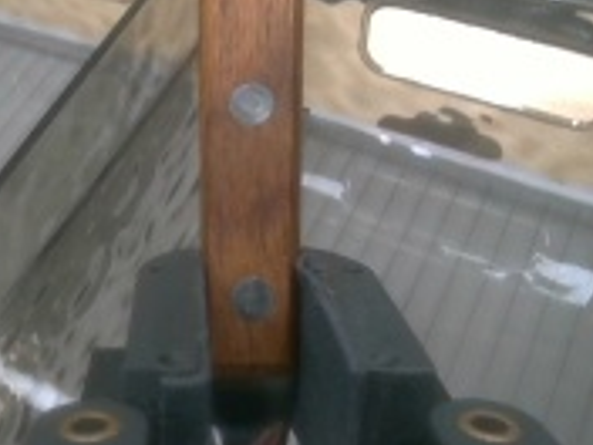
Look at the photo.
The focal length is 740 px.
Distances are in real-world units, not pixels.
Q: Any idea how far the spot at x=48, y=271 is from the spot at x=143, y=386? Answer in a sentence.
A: From the spot at x=48, y=271 to the spot at x=143, y=386 it is 12.1 centimetres.
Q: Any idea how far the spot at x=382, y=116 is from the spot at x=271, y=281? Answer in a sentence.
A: From the spot at x=382, y=116 to the spot at x=271, y=281 it is 22.2 centimetres.
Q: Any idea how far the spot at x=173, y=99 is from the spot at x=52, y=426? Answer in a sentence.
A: From the spot at x=173, y=99 to the spot at x=52, y=426 it is 16.3 centimetres.
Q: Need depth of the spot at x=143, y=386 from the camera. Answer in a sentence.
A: The estimated depth of the spot at x=143, y=386 from the camera is 7.0 centimetres.
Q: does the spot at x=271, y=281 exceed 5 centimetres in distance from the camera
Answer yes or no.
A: Yes
